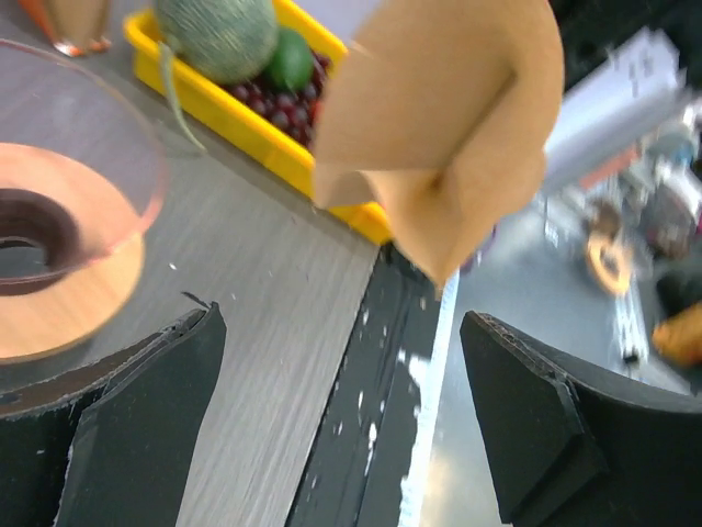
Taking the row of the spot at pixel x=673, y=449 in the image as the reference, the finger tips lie above it.
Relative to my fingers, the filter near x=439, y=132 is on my right.
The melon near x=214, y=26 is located 0.36 m from the end effector's fingertips.
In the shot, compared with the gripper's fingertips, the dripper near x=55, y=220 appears higher.
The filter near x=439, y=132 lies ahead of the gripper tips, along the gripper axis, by 0.07 m.
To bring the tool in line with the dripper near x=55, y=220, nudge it left.
